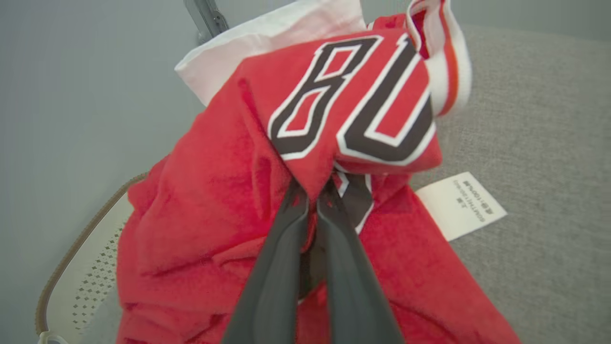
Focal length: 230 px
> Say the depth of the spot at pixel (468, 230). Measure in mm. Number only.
109
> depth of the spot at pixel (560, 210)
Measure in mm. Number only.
105
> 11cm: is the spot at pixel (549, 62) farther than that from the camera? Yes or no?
yes
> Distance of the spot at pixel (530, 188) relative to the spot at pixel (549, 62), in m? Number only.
0.13
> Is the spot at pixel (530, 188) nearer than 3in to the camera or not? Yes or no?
no
